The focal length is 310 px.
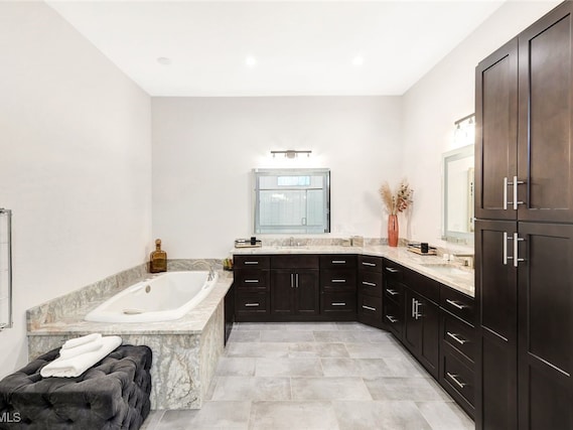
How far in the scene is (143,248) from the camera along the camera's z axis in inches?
153

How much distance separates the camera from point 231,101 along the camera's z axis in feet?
13.8

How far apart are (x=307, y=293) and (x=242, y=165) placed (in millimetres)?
1925

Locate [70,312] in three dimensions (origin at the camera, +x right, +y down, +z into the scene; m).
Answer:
(-1.74, 0.79, 2.41)

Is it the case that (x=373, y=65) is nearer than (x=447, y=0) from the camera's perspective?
No

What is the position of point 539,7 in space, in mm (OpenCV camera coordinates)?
(1669, -1374, 2108)

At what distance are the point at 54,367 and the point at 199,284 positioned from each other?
2217 millimetres

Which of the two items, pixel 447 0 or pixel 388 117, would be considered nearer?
pixel 447 0

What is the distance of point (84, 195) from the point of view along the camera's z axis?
104 inches

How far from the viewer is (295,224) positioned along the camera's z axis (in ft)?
14.0

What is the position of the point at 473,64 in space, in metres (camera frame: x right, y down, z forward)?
(1.64, -1.32, 2.78)

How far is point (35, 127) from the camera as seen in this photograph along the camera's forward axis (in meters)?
2.09

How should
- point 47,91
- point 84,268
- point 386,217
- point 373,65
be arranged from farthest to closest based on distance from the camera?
point 386,217
point 373,65
point 84,268
point 47,91

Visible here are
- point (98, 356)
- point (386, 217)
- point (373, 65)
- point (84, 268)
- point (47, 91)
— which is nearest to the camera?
point (98, 356)

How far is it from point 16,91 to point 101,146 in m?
1.00

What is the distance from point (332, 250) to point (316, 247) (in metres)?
0.37

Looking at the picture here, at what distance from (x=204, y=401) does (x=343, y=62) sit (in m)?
3.38

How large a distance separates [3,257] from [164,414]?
147 centimetres

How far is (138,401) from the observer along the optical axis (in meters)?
1.86

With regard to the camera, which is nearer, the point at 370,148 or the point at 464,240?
the point at 464,240

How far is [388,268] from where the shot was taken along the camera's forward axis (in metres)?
3.51

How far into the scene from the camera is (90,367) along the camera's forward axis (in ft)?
5.59

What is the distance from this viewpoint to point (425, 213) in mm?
3726
